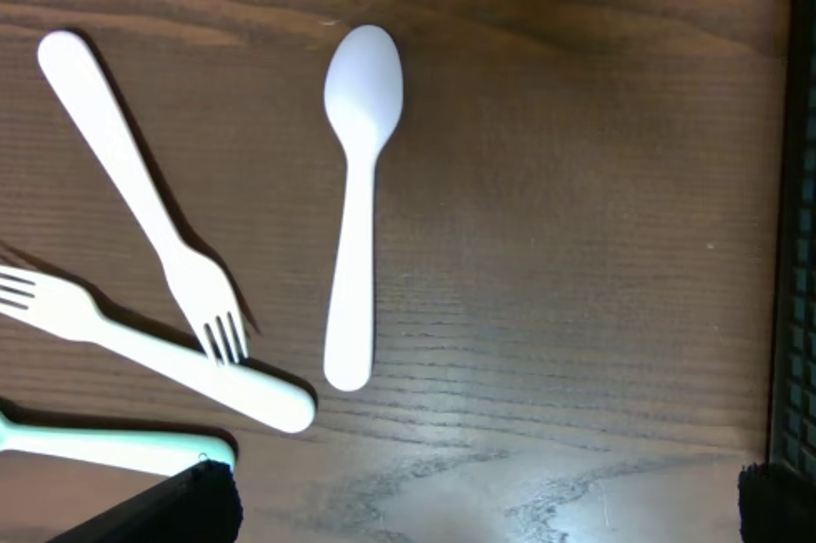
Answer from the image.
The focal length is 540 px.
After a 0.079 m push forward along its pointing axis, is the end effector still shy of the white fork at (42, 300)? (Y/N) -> Y
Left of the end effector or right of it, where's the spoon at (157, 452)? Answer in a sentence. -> Relative to the end effector, the spoon at (157, 452) falls on the left.
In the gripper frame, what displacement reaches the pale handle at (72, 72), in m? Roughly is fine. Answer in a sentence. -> The gripper should go 0.17 m to the left, 0.06 m up and 0.18 m forward.
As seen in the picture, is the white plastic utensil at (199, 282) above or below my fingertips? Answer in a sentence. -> The white plastic utensil at (199, 282) appears above the fingertips in the picture.
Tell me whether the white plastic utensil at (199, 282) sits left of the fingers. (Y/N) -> Y
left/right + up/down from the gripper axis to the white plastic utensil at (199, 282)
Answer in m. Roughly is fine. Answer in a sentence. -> The gripper should go 0.13 m to the left and 0.03 m down.
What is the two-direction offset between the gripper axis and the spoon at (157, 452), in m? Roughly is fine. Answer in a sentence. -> Move the gripper 0.15 m to the left and 0.10 m down.
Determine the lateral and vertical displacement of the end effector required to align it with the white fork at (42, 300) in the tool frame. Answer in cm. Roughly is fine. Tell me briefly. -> Go 20 cm to the left and 4 cm down.
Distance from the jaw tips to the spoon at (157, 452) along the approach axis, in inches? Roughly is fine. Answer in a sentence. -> To be level with the spoon at (157, 452), the gripper must still advance 5 in.
